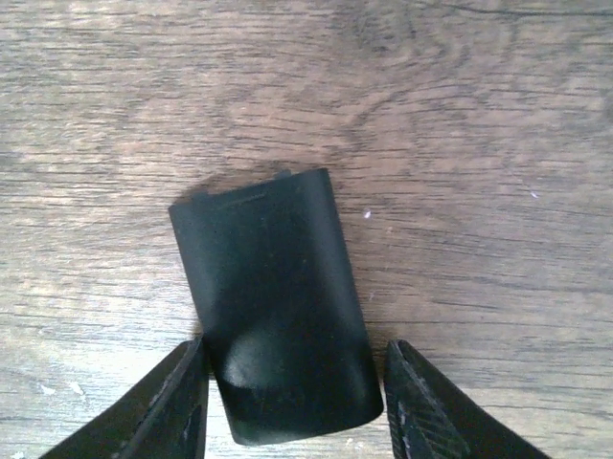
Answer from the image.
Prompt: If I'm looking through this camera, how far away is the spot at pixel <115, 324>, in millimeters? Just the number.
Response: 99

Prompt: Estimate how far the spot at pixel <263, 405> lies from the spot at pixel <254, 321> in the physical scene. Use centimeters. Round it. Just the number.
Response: 2

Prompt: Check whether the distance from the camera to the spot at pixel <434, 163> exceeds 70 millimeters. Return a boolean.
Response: True

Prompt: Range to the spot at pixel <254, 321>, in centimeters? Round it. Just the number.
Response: 9

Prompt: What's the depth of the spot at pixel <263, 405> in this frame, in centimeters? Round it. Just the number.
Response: 9

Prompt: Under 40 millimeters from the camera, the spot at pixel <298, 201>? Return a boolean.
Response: False

